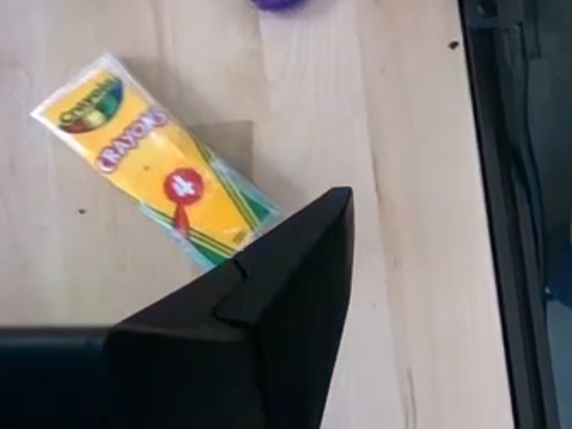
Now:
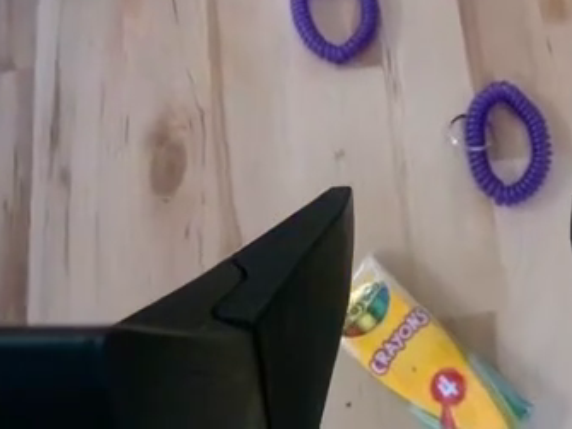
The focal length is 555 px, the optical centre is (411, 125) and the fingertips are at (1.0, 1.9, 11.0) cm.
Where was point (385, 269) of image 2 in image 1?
[125, 69]
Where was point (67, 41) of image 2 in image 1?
out of view
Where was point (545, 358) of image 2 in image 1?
[304, 167]
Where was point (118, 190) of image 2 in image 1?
out of view
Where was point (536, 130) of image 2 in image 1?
out of view
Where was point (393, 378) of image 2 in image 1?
[122, 177]
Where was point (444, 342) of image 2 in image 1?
[184, 143]
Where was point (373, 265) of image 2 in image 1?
[111, 64]
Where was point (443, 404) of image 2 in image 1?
[177, 203]
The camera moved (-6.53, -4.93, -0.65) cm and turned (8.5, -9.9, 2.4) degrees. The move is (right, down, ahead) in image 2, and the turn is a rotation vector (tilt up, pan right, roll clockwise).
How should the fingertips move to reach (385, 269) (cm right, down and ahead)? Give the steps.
Match in image 1: (125, 69)
Lens distortion: small
With the camera's turn undone = (125, 69) rotated by (-8.5, 9.9, -2.4) degrees = (238, 162)
Disparity in x = 238 − 385 = -147 px
Pixels from centre = 238 − 411 = -173 px
Depth = (focal length × move right − pixels from centre × move ahead) / disparity = (555 × (-6.53) − (-173) × (-0.65)) / (-147) = (-3624.15 − 112.45) / (-147) = -3736.6 / (-147) = 25.4 cm
Right of the camera = (x − centre x) × depth / focal length = (385 − 411) × 25.4 / 555 = -1.2 cm
Down from the camera = (y − centre y) × depth / focal length = (269 − 125) × 25.4 / 555 = 6.6 cm
Offset = (right, down, depth) − fingertips = (-1.2, 6.6, 25.4) − (1.0, 1.9, 11.0) = (-2.2, 4.7, 14.4) cm
Between the fingers? no
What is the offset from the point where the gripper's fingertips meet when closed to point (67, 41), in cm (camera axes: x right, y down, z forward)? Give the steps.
Match in image 1: out of view, so can't triangulate
Depth by eye ≈ 28.3 cm
Right of the camera ≈ -17.8 cm
Down from the camera ≈ -4.3 cm
Offset = (right, down, depth) − fingertips = (-17.8, -4.3, 28.3) − (1.0, 1.9, 11.0) = (-18.8, -6.2, 17.3) cm
Between the fingers? no
